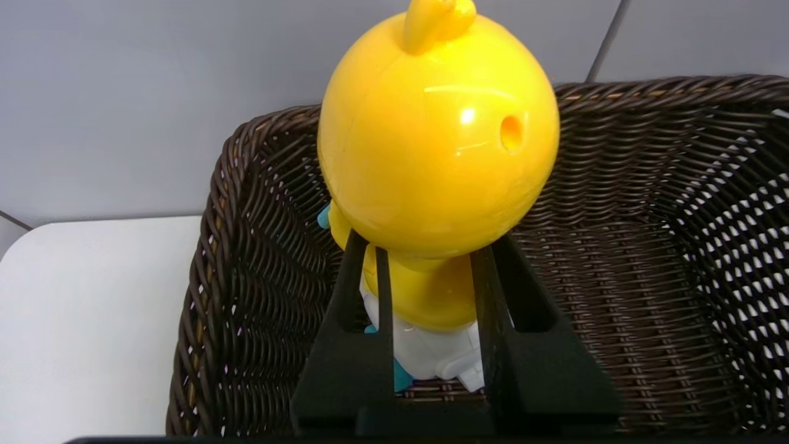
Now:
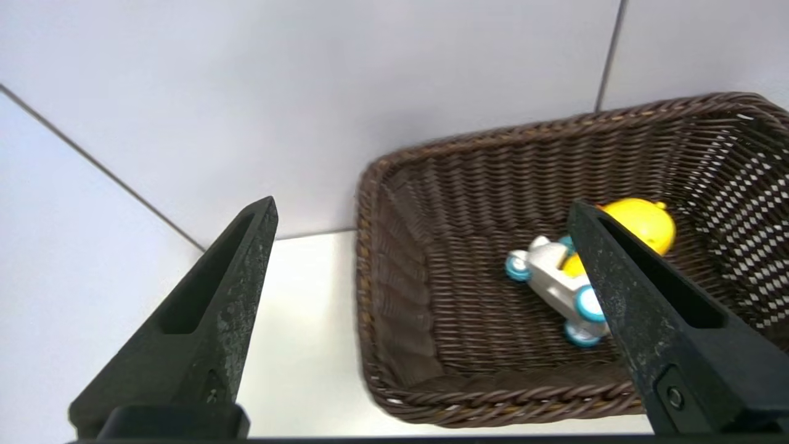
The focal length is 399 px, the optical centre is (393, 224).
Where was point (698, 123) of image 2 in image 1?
[718, 116]
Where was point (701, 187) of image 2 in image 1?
[699, 203]
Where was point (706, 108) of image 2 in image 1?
[736, 96]
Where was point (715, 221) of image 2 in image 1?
[710, 248]
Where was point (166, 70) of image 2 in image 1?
out of view
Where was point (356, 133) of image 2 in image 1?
[220, 74]
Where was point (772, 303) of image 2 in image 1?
[780, 372]
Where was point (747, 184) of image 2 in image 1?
[766, 207]
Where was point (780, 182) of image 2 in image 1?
out of view
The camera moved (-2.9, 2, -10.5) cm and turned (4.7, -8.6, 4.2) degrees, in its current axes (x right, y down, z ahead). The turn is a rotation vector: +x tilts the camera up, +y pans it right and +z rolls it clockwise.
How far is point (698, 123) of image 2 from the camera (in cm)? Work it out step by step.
Match in image 1: (718, 116)
Lens distortion: small
Without the rotation = (718, 116) rotated by (-4.7, 8.6, -4.2) degrees = (813, 109)
Parallax in x = 813 - 698 = 115 px
Pixels from centre = 813 - 393 = 420 px
Depth = (focal length * move right - pixels from centre * move ahead) / parallax = (399 * (-2.9) - 420 * (-10.5)) / 115 = (-1157.1 - (-4410)) / 115 = 3252.9 / 115 = 28.3 cm
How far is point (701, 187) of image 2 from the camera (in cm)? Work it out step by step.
Match in image 1: (699, 203)
Lens distortion: small
Without the rotation = (699, 203) rotated by (-4.7, 8.6, -4.2) degrees = (804, 207)
Parallax in x = 804 - 701 = 103 px
Pixels from centre = 804 - 393 = 411 px
Depth = (focal length * move right - pixels from centre * move ahead) / parallax = (399 * (-2.9) - 411 * (-10.5)) / 103 = (-1157.1 - (-4315.5)) / 103 = 3158.4 / 103 = 30.7 cm
